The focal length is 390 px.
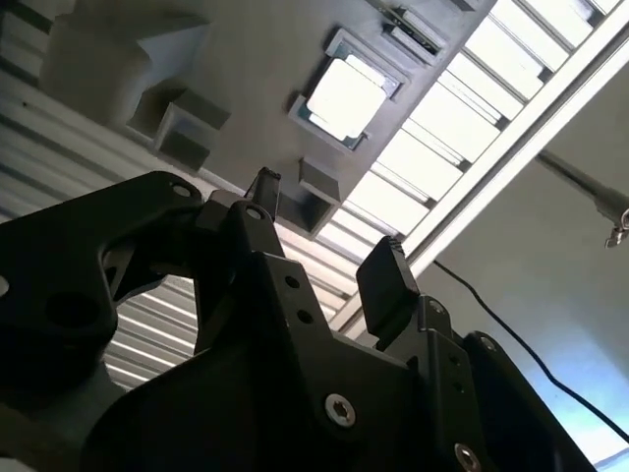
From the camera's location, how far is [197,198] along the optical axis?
0.352 ft

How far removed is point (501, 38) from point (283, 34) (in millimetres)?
145

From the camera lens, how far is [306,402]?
61 mm

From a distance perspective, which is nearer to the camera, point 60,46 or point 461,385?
point 461,385

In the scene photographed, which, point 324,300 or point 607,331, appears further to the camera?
point 607,331

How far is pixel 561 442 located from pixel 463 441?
0.033 meters

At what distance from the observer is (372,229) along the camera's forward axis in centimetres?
33.4

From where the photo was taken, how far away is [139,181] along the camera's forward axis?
99 mm

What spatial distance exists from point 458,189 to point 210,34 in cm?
21.6

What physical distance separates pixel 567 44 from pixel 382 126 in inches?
5.23

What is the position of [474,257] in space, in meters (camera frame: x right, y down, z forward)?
(0.566, 0.077, 1.368)

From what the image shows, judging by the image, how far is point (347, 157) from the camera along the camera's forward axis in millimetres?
291

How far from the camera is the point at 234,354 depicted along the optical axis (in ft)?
0.246

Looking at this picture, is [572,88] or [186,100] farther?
[572,88]

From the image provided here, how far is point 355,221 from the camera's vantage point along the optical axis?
330 millimetres

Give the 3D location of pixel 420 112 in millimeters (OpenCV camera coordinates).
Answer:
(77, -89, 282)

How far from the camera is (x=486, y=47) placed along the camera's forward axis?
260mm

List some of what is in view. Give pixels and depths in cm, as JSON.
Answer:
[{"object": "cpu", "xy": [344, 96], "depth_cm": 25.5}]
